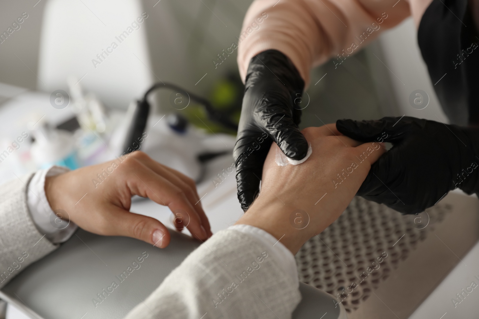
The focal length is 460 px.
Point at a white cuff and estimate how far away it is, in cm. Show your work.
Pixel: (44, 208)
Opposite edges: (37, 172), (57, 242)
Size in pixels = sqrt((57 - 37)^2 + (242 - 172)^2) = 73 px
Physical size: about 7.7 cm
Depth = focal length * physical size / size in pixels = 460 * 7.7 / 73 = 48.5 cm
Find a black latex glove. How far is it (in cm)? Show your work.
Pixel: (267, 118)
Opposite edges: (245, 209), (281, 54)
Size in pixels = sqrt((281 - 245)^2 + (209 - 54)^2) = 159 px
Physical size: about 16.9 cm
Depth = focal length * physical size / size in pixels = 460 * 16.9 / 159 = 48.9 cm
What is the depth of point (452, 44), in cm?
52.6
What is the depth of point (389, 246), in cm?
46.3
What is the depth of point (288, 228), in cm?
40.2
